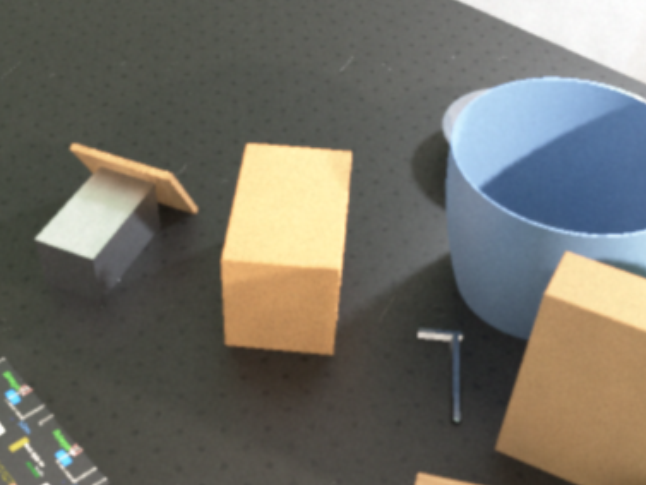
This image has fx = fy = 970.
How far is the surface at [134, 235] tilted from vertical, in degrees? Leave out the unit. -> 0
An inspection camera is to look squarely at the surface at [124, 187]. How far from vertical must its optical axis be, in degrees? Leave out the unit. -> 0
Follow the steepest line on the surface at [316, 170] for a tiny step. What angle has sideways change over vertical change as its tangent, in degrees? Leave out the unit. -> 90
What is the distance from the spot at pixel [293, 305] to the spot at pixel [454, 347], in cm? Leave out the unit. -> 12.4
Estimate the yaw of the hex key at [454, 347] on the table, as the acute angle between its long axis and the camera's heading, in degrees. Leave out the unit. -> 2
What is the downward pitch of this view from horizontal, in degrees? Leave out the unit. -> 43
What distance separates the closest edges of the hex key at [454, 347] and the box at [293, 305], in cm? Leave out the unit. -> 6.1
